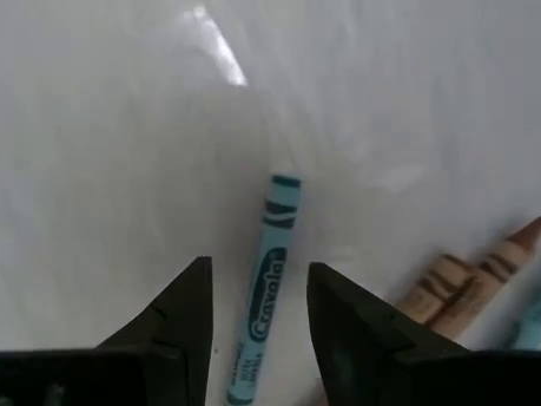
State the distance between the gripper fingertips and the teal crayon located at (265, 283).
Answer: 6 mm
